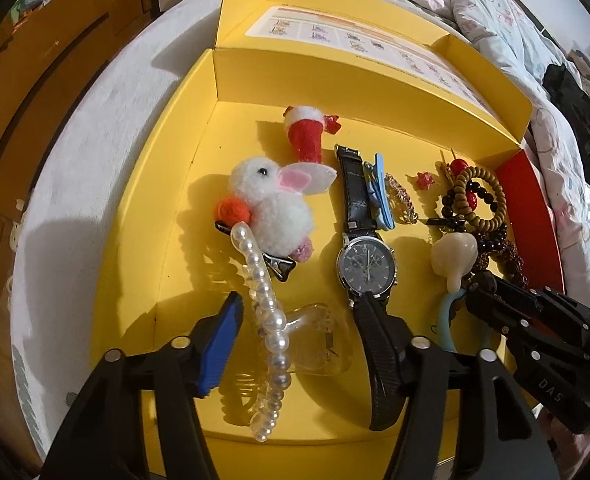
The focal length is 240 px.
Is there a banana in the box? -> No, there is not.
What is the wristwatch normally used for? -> It is worn on the wrist to tell the time.
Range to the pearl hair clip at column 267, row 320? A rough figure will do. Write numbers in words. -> Ninety-two millimetres.
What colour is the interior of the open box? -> Yellow
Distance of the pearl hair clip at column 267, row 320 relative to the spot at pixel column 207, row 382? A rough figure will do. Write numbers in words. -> Thirty-five millimetres.
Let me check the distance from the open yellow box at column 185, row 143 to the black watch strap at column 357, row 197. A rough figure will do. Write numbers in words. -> One hundred sixteen millimetres.
